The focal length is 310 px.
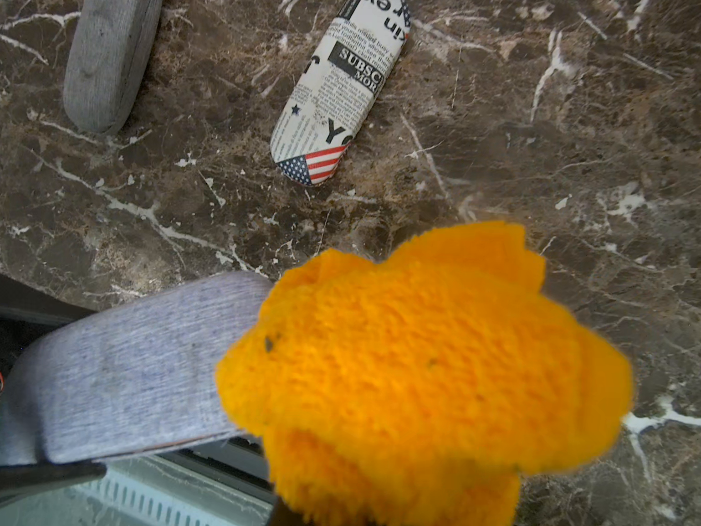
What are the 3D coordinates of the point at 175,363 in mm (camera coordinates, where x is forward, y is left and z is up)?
(116, 68, -36)

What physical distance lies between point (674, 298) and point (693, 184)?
0.08 metres

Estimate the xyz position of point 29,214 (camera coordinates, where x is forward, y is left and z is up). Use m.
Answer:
(0.340, 0.370, 0.051)

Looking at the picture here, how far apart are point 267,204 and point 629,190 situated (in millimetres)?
305

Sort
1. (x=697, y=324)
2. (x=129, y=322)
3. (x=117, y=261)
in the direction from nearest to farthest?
(x=129, y=322)
(x=697, y=324)
(x=117, y=261)

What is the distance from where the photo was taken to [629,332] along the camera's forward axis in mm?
249

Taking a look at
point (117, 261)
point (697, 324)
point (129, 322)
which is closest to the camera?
point (129, 322)

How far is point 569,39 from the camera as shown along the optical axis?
255 millimetres

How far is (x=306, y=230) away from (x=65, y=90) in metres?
0.27

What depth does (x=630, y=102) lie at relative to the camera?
9.78 inches

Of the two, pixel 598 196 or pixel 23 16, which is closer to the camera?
pixel 598 196

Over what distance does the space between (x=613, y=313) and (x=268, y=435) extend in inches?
11.60

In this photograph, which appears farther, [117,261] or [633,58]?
[117,261]

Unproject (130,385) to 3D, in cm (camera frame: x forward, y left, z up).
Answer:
(11.9, 8.8, -4.6)

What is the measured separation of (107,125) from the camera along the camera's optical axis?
0.981 feet

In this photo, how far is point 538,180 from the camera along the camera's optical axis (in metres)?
0.26

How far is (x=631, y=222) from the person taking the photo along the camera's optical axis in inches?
9.78

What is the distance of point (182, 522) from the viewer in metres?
0.31

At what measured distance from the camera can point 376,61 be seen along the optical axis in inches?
9.71

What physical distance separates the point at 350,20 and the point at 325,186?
12.3 centimetres

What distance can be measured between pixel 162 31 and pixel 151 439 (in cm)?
36.7

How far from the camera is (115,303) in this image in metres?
0.32

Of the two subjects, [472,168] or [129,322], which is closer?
[129,322]
